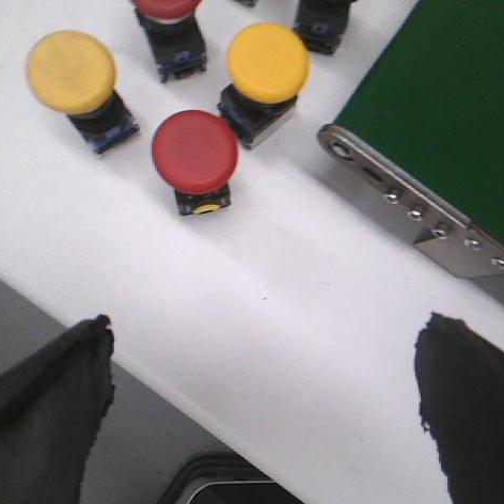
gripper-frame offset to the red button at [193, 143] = 0.03 m left, then 0.03 m up, then 0.14 m forward
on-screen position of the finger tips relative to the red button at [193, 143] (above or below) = below
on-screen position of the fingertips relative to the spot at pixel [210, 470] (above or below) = above
